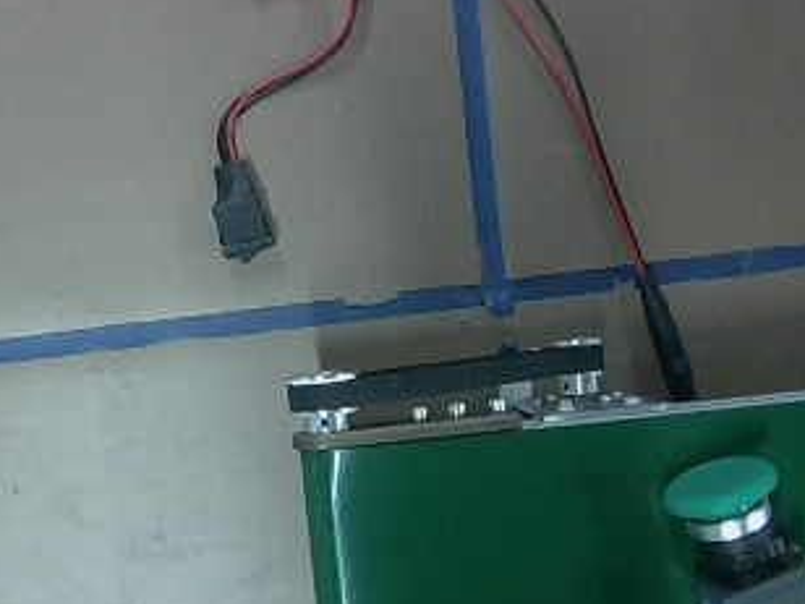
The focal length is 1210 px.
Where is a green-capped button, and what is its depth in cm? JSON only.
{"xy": [717, 490], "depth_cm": 42.8}
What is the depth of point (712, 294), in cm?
50.5
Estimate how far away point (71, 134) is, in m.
0.489
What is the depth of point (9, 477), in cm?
50.4
